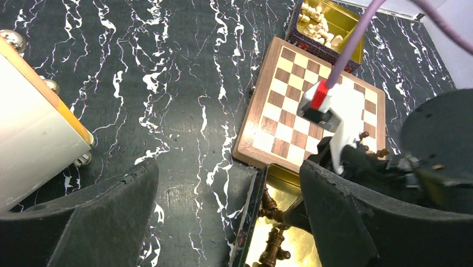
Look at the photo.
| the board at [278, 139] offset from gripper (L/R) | right: 0.08 metres |
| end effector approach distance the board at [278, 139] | 0.18 metres |
